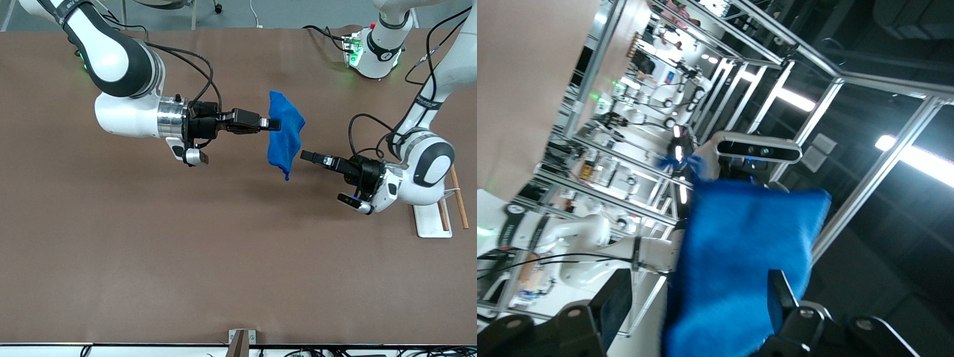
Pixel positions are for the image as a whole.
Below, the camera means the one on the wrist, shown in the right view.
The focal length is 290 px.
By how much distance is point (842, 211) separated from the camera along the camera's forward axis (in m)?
1.052

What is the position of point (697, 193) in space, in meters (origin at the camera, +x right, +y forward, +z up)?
(-0.013, 0.183, -0.007)

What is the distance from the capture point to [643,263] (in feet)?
2.708

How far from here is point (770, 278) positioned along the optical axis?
0.145 meters

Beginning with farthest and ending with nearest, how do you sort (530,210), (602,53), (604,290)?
(602,53) > (530,210) > (604,290)

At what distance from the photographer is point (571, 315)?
108 millimetres

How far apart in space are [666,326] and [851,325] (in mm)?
118

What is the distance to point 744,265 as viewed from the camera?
18.7 centimetres

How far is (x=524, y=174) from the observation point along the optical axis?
1225mm

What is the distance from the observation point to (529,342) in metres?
0.100

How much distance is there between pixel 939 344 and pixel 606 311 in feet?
7.828

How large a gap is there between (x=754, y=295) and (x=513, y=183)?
124.9cm

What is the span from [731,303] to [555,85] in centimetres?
121.0

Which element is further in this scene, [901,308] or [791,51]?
[901,308]

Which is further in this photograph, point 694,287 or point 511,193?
point 511,193

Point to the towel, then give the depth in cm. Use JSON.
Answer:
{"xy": [738, 253], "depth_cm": 18.7}

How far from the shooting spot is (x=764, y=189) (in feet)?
0.648

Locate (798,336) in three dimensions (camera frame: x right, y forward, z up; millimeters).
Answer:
(28, 98, -53)
